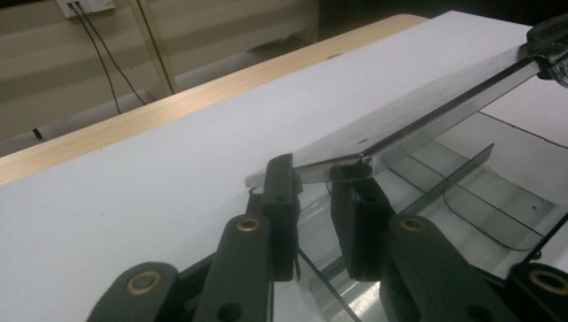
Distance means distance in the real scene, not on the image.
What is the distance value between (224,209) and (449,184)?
0.166 meters

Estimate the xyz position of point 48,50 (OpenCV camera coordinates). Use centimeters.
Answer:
(-82.4, -38.7, 101.2)

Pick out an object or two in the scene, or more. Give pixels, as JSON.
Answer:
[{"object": "lid", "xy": [415, 114]}]

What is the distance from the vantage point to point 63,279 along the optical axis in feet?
0.628

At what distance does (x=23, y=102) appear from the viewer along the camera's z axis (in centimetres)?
103.3

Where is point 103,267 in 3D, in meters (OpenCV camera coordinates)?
(-0.122, 0.073, 0.196)

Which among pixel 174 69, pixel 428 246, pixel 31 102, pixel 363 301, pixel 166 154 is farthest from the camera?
pixel 174 69

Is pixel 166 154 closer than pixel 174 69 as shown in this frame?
Yes

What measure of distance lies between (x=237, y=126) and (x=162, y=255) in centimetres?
15.1

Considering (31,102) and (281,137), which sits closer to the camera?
(281,137)

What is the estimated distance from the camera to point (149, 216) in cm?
22.5

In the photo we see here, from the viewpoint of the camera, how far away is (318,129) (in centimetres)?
29.1

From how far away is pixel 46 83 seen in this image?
1.048m

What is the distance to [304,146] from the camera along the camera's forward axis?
273 mm

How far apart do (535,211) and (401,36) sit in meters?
0.339

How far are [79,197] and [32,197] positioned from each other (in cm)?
4.4

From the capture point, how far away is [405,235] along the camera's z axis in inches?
2.47

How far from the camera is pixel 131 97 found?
54.36 inches
